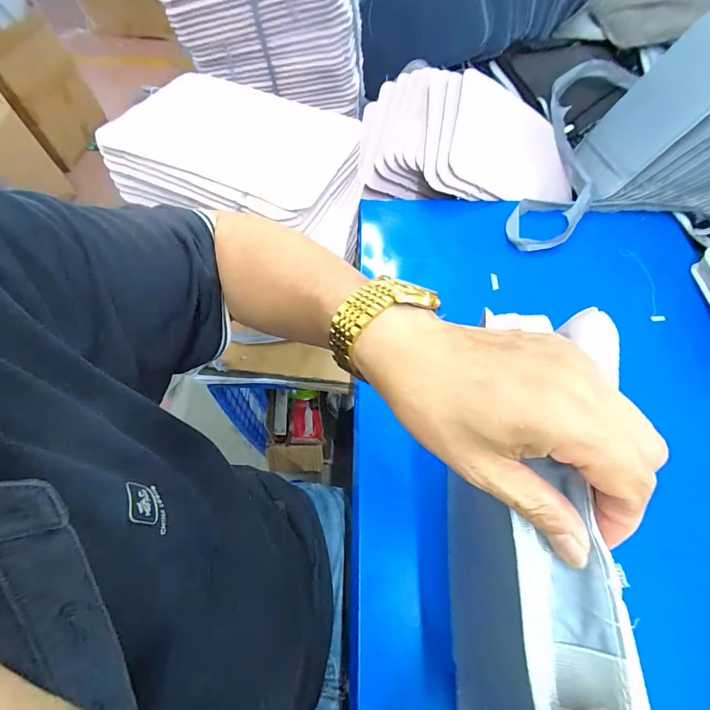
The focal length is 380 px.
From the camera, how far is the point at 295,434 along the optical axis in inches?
42.06

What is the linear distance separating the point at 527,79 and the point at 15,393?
107.2 centimetres

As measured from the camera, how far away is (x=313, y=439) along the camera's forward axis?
1.05 metres

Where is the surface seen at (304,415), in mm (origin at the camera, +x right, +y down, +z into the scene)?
(-147, 176, 1094)

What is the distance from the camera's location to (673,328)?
55.6cm

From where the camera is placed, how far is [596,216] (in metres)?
0.64

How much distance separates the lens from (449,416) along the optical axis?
159 millimetres

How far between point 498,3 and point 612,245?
649 mm

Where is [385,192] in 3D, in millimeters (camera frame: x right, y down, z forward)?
(60, -320, 739)

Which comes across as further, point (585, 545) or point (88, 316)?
point (88, 316)

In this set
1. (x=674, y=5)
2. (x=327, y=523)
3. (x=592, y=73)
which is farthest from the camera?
(x=674, y=5)

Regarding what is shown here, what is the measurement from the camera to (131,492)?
20.9 centimetres

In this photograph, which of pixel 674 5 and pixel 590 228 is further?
pixel 674 5

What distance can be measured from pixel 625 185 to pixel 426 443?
2.348ft

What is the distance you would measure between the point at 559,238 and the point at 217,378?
60.6 cm

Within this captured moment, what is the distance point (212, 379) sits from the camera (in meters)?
0.63

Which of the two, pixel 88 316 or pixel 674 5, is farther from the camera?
pixel 674 5

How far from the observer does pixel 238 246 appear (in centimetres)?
27.7

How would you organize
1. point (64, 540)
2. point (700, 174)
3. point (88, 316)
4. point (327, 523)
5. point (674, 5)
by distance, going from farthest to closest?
point (674, 5)
point (700, 174)
point (327, 523)
point (88, 316)
point (64, 540)

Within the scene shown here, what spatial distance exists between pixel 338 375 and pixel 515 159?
0.54 meters

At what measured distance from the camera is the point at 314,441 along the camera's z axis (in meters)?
1.04

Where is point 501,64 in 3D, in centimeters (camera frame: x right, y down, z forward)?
(32.2, -64.0, 82.5)

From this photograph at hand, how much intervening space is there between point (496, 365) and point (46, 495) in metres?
0.18
